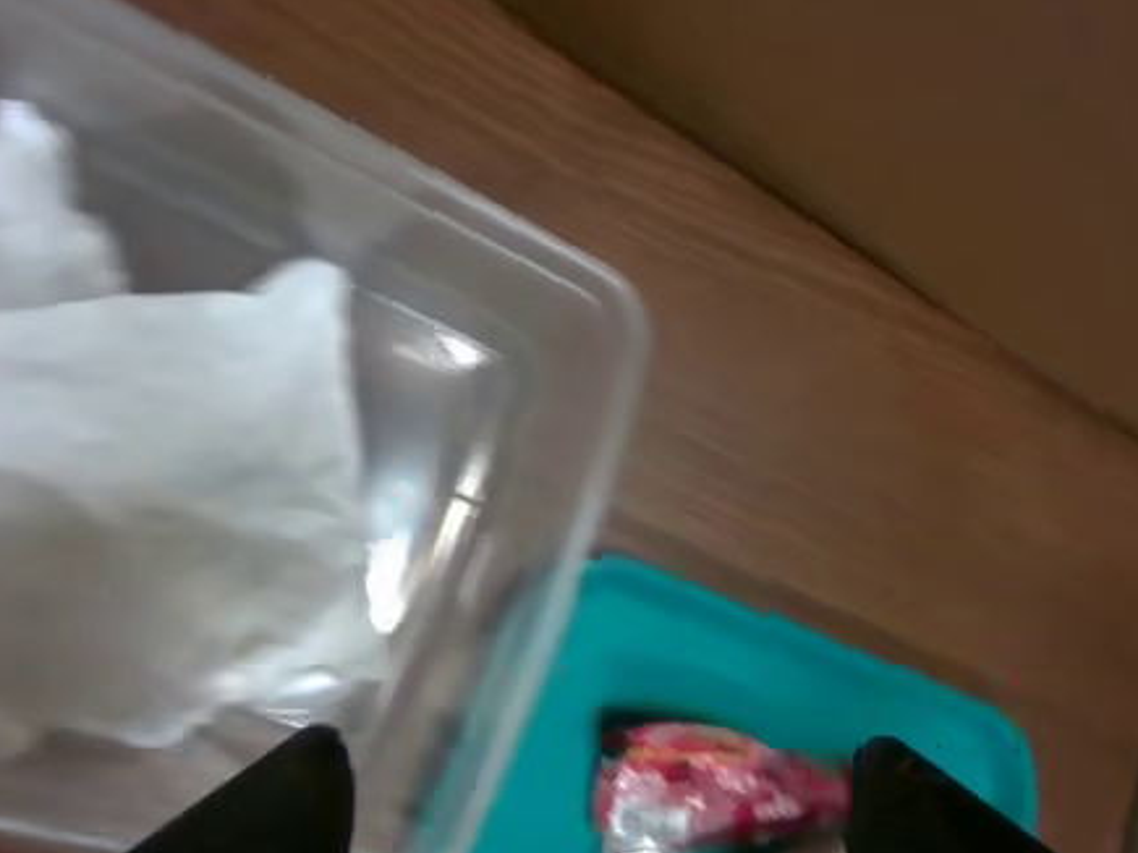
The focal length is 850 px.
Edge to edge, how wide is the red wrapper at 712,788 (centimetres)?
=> Approx. 5.2 cm
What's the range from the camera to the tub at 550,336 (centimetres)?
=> Approx. 29.2 cm
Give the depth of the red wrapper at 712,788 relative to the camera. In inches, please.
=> Approx. 14.4 in
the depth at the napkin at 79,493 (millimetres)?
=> Approx. 268 mm
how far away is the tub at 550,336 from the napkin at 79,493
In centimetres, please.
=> Approx. 15.9 cm
